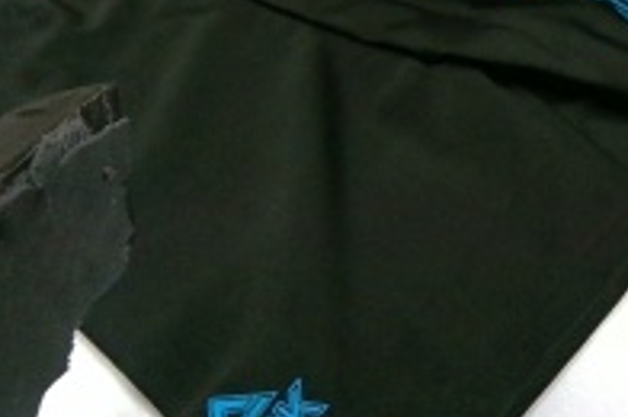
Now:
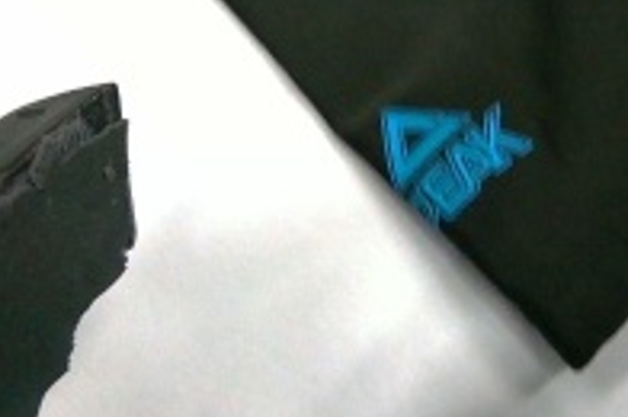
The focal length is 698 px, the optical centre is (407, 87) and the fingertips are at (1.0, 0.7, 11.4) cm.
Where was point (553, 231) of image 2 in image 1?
out of view
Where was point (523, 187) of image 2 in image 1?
out of view
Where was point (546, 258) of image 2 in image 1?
out of view
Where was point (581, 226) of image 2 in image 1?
out of view
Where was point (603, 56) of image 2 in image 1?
[385, 312]
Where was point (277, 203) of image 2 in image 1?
out of view
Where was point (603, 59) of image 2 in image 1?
[385, 315]
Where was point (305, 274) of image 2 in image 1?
out of view
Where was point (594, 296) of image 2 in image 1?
out of view
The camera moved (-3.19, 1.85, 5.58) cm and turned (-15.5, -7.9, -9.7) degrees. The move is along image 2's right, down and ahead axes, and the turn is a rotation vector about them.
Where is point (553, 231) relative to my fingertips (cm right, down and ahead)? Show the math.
In image 1: out of view, so can't triangulate
Depth ≈ 14.3 cm
Right of the camera = (x − centre x) × depth / focal length = (553 − 407) × 14.3 / 698 = 3.0 cm
Down from the camera = (y − centre y) × depth / focal length = (231 − 87) × 14.3 / 698 = 3.0 cm
From the fingertips = (right, down, depth) − fingertips = (3.0, 3.0, 14.3) − (1.0, 0.7, 11.4) = (2.0, 2.3, 2.9) cm
Between the fingers? no
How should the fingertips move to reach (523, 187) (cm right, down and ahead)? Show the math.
In image 1: out of view, so can't triangulate
Depth ≈ 14.8 cm
Right of the camera = (x − centre x) × depth / focal length = (523 − 407) × 14.8 / 698 = 2.5 cm
Down from the camera = (y − centre y) × depth / focal length = (187 − 87) × 14.8 / 698 = 2.1 cm
From the fingertips = (right, down, depth) − fingertips = (2.5, 2.1, 14.8) − (1.0, 0.7, 11.4) = (1.5, 1.4, 3.4) cm
Between the fingers? no
